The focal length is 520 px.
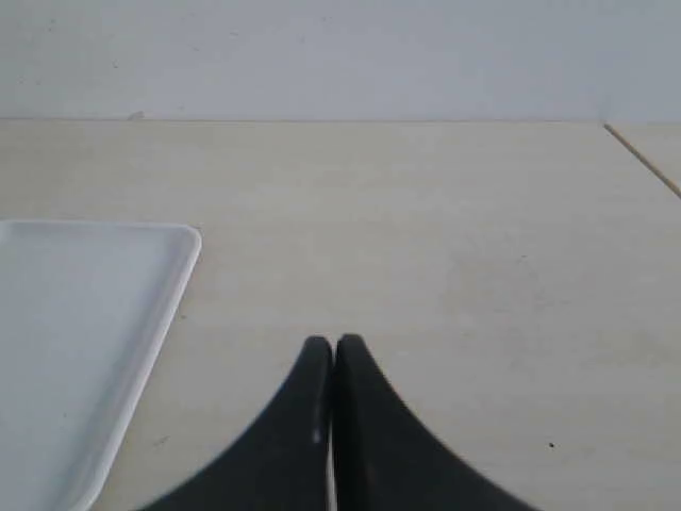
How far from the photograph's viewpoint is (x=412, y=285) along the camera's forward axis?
0.410 meters

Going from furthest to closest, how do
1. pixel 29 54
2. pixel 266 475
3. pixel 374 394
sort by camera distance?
pixel 29 54 > pixel 374 394 > pixel 266 475

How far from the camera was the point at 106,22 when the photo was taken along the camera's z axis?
0.586 meters

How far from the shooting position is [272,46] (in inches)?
23.84

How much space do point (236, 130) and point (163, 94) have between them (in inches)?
3.84

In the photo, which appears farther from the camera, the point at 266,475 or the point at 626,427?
the point at 626,427

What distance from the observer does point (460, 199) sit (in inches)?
20.43

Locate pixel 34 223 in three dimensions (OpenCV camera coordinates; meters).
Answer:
(-0.265, -0.009, 0.462)

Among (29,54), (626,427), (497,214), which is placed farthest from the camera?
(29,54)

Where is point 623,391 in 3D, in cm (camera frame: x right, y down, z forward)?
(17.8, 9.9, 33.2)

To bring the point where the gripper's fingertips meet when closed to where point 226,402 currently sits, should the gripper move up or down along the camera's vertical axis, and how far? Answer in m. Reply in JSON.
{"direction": "down", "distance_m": 0.071}

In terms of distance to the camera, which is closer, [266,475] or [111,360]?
[266,475]

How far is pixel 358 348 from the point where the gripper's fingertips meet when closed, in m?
0.014

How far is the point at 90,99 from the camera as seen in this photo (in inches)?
25.33

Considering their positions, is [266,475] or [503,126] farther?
[503,126]

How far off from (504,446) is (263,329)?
0.171m

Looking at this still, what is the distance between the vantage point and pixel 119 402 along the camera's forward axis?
316mm

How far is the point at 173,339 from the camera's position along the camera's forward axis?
36.0cm

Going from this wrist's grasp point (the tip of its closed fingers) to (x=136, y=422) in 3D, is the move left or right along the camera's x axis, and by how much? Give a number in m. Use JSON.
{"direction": "left", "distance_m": 0.117}

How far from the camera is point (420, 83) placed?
25.17 inches

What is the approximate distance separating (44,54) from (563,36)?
59.5cm

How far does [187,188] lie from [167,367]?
23.1cm

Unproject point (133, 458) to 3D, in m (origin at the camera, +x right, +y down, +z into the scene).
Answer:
(-0.112, 0.123, 0.289)

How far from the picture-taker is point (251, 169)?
1.842ft

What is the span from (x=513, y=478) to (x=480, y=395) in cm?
5.4

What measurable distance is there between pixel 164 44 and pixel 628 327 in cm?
54.2

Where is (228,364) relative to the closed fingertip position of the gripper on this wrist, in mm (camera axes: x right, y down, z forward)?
(-72, 53, 222)
